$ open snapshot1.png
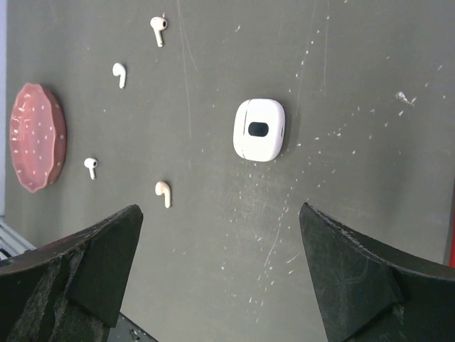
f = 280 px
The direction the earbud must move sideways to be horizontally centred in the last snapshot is right.
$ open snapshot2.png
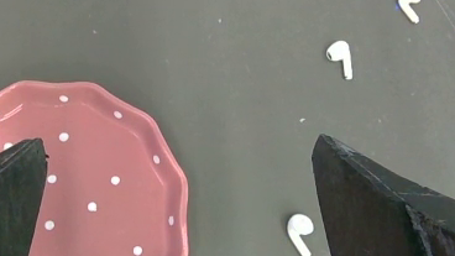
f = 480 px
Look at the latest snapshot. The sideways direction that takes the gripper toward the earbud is right.
